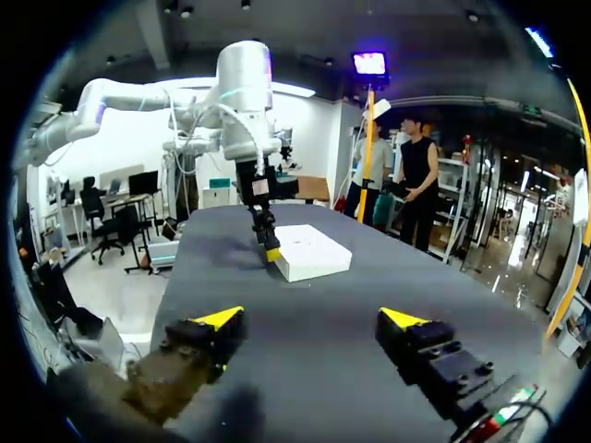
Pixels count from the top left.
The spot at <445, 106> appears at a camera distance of 2.0 meters.
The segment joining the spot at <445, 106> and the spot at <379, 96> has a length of 1.3 meters.
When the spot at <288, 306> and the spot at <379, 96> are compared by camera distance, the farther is the spot at <379, 96>.
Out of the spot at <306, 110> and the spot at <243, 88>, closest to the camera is the spot at <243, 88>.
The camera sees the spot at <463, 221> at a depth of 2.1 meters.
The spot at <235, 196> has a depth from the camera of 3.2 meters.
